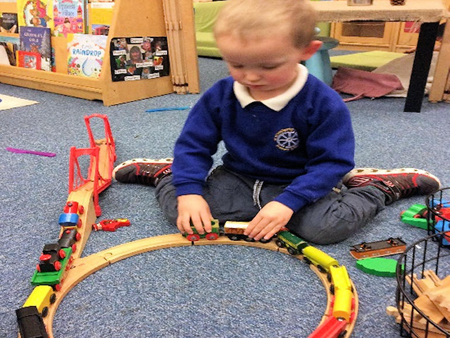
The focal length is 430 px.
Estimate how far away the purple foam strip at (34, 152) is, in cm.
126.3
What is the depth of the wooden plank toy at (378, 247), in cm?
74.9
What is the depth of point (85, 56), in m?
1.83
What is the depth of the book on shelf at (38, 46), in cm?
201.2
